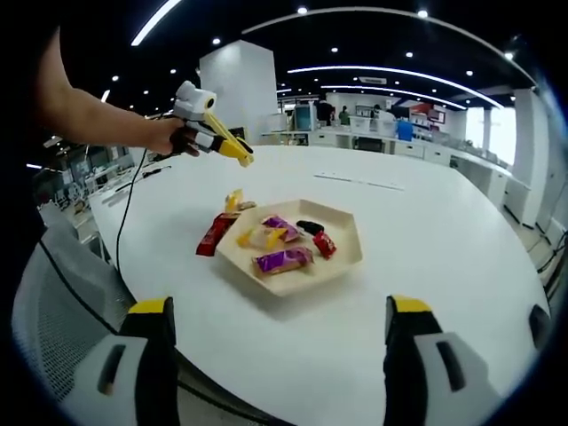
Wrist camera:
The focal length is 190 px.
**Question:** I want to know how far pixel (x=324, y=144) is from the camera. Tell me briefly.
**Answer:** Pixel (x=324, y=144) sits 7.7 feet from the camera.

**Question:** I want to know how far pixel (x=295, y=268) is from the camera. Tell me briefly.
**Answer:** Pixel (x=295, y=268) sits 0.8 feet from the camera.

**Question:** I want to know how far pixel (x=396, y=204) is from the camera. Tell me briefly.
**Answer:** Pixel (x=396, y=204) sits 1.3 feet from the camera.

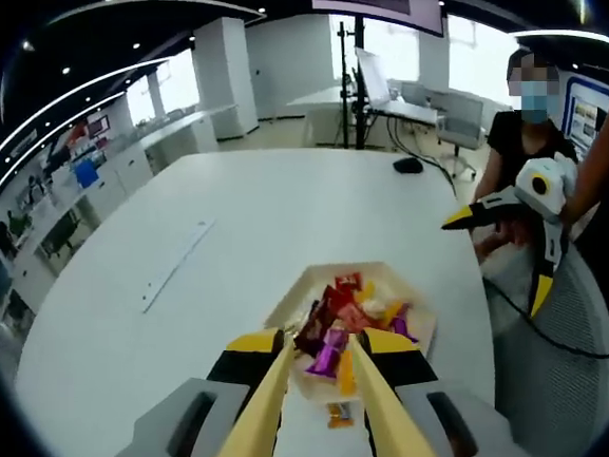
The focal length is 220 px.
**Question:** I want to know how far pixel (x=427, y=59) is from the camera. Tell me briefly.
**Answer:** Pixel (x=427, y=59) sits 9.2 feet from the camera.

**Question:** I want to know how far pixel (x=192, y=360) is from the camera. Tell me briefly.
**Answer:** Pixel (x=192, y=360) sits 0.8 feet from the camera.

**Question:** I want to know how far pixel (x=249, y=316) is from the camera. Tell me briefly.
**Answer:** Pixel (x=249, y=316) sits 1.0 feet from the camera.

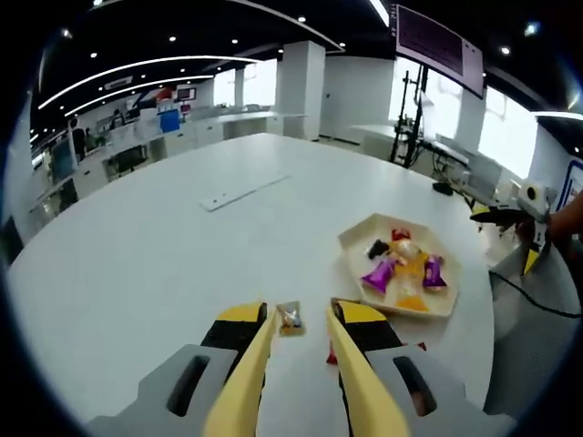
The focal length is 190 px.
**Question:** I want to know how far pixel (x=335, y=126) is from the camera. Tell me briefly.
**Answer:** Pixel (x=335, y=126) sits 14.9 feet from the camera.

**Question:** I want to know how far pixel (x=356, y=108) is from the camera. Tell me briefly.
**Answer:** Pixel (x=356, y=108) sits 13.2 feet from the camera.

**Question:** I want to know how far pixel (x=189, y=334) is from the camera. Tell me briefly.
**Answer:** Pixel (x=189, y=334) sits 0.5 feet from the camera.

